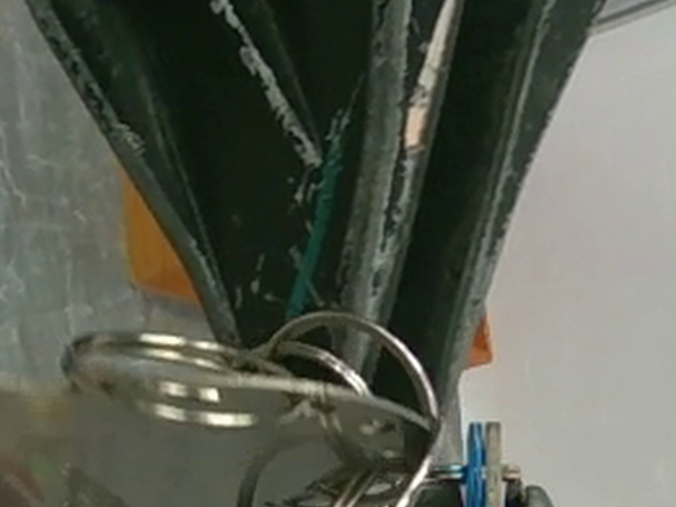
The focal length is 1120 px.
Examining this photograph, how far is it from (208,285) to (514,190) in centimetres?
4.3

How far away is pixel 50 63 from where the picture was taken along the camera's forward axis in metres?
0.627

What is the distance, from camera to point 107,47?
0.160 m

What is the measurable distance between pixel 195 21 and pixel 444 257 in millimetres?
45

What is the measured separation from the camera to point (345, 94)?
0.459 ft

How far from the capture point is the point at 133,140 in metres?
0.153

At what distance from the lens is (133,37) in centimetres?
16.2

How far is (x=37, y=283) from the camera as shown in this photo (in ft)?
1.869

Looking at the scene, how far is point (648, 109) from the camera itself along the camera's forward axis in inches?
36.40

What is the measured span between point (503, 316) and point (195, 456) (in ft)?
2.714

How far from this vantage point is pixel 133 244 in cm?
62.9

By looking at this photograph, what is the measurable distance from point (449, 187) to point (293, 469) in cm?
4.6

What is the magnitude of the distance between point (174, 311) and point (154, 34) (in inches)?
19.47

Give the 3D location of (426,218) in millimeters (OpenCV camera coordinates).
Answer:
(12, -5, 154)

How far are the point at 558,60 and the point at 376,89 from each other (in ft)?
0.117

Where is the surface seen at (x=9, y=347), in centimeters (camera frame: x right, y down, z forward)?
(-14.9, 4.5, 54.3)

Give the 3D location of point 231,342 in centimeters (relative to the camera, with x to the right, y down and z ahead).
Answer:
(-1.3, 1.2, 14.5)

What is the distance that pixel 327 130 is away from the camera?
0.464 feet
